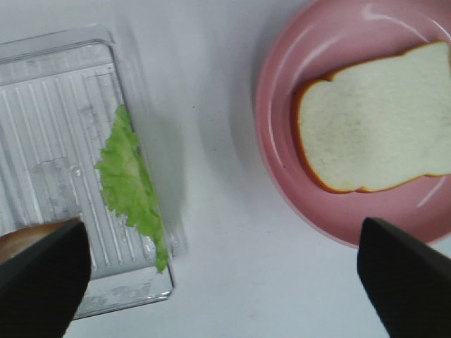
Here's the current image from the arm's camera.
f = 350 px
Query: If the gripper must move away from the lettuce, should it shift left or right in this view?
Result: right
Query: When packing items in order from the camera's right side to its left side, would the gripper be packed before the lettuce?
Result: yes
